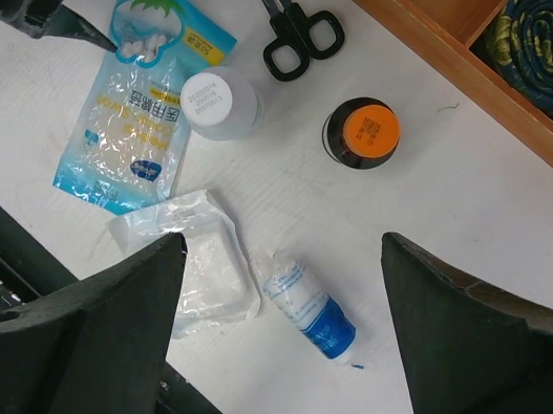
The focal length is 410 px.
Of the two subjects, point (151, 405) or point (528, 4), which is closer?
point (151, 405)

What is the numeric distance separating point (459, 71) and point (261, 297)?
22.5 centimetres

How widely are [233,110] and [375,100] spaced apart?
0.09m

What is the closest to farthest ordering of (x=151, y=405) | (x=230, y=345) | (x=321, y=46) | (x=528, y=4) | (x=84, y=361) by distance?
(x=84, y=361), (x=151, y=405), (x=528, y=4), (x=321, y=46), (x=230, y=345)

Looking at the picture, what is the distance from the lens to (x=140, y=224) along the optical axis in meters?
0.32

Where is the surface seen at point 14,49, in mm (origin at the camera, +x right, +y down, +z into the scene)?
(-205, -123, 319)

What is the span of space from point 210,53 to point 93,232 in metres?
0.17

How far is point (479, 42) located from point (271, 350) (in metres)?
0.28

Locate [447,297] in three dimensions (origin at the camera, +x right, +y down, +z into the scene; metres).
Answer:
(0.038, 0.020, 0.089)

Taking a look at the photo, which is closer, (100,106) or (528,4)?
(528,4)

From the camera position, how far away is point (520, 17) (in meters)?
0.25

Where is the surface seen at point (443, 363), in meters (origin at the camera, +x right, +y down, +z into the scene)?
(0.038, 0.035, 0.092)

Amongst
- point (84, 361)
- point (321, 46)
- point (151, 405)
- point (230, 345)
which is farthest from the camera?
point (230, 345)

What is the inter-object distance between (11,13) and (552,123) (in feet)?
1.02

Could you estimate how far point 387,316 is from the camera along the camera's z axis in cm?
33.1

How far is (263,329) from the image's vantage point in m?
0.34

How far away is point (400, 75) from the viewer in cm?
30.5

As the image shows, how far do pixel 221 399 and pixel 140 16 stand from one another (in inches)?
12.27

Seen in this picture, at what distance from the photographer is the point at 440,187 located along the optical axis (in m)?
0.32

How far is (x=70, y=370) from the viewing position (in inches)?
2.83

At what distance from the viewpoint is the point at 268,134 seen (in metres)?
0.32

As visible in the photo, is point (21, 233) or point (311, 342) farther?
point (21, 233)

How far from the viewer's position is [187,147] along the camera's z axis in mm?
323
